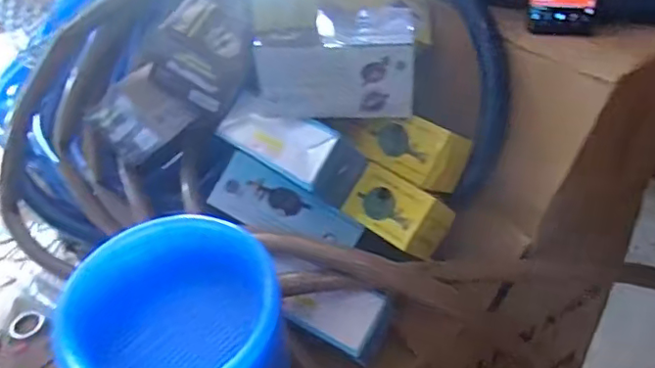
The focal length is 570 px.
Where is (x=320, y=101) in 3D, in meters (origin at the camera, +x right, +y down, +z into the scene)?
(-0.007, -0.094, 0.656)

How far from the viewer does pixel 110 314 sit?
0.48m

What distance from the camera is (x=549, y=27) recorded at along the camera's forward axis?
670mm

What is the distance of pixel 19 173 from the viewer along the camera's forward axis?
0.85 metres

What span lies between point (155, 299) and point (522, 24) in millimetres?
514

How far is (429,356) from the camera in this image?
0.67 meters

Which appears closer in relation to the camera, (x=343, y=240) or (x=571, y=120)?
(x=571, y=120)

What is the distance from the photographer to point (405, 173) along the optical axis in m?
0.67

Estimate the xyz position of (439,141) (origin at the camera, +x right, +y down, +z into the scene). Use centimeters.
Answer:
(12.8, -4.9, 64.9)

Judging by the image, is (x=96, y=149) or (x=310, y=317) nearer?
(x=310, y=317)

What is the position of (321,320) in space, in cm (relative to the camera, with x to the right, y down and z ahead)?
(-0.6, 15.2, 63.2)

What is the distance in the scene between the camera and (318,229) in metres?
0.69

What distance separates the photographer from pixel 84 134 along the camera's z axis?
2.690 ft

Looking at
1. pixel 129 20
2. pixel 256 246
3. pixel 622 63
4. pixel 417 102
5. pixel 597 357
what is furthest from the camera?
pixel 597 357

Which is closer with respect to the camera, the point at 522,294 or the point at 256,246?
the point at 256,246

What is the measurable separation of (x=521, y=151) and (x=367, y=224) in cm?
19.9

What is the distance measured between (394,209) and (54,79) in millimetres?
593

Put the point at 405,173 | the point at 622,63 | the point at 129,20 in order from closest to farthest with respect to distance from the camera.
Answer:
the point at 622,63, the point at 405,173, the point at 129,20

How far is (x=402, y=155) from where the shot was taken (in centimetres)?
68.1

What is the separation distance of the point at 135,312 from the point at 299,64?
311 mm

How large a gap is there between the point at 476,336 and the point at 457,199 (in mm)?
176

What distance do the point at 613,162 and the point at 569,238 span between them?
10.6 centimetres

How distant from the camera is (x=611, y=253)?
2.628 ft
